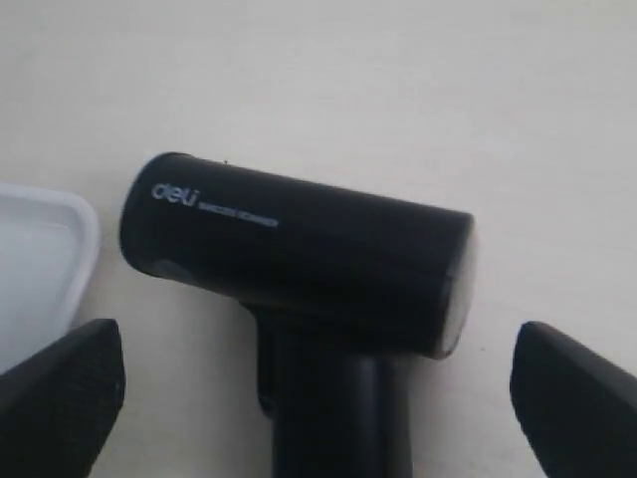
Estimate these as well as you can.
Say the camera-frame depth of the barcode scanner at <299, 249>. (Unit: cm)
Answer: 13.6 cm
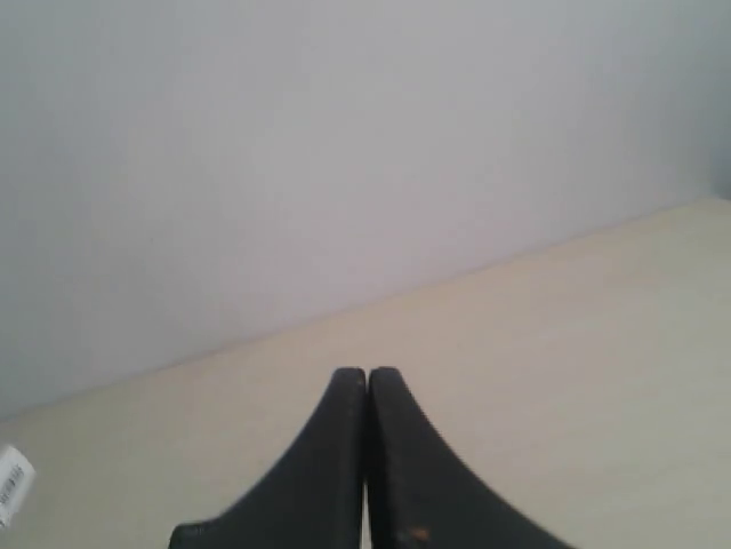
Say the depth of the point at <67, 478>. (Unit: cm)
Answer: 56.8 cm
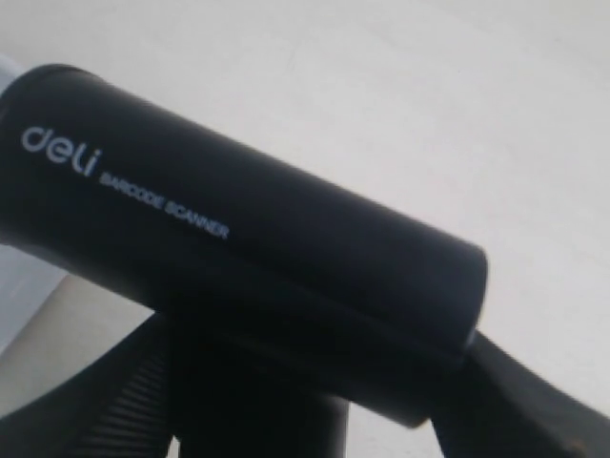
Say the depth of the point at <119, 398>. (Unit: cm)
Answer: 8.0 cm
